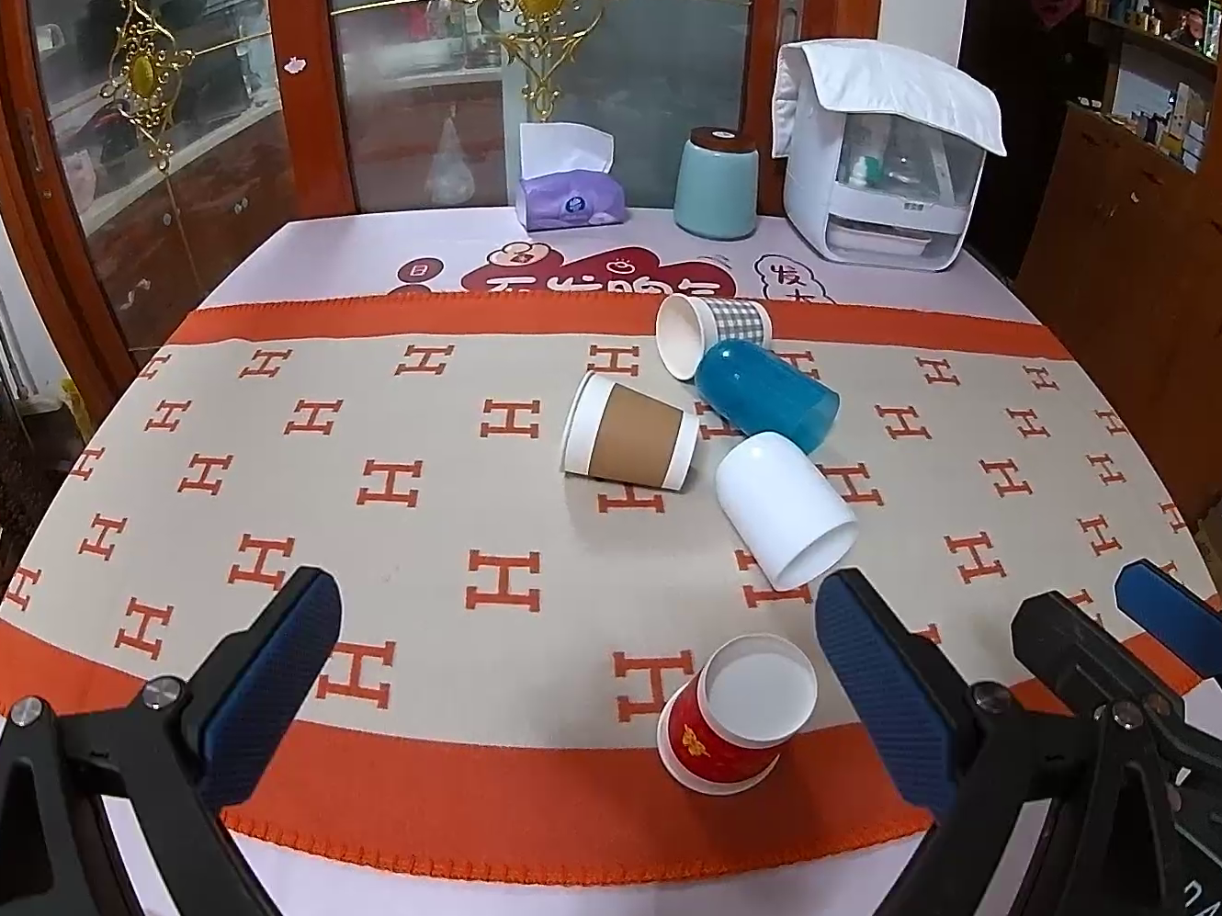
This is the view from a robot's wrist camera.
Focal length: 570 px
Is the 4 cm finger gap too small to fit the brown-sleeved paper cup at (627, 435)? Answer yes or no. Answer: yes
Tell me: is the white cup at (775, 498) closer to or farther from the camera than the purple tissue box at (582, 196)? Answer: closer
With the purple tissue box at (582, 196) as the fixed target, is the white cup at (775, 498) moved down or up in the image? Answer: up
For the purple tissue box at (582, 196), the stationary target, which direction must the white cup at (775, 498) be moved horizontally in the image? Answer: left
Going by the picture alone, is the brown-sleeved paper cup at (627, 435) up or down from the purple tissue box at (582, 196)? One word. Answer: down
Okay, so there's the brown-sleeved paper cup at (627, 435). Is the purple tissue box at (582, 196) farther from the camera than that, or closer? Answer: farther
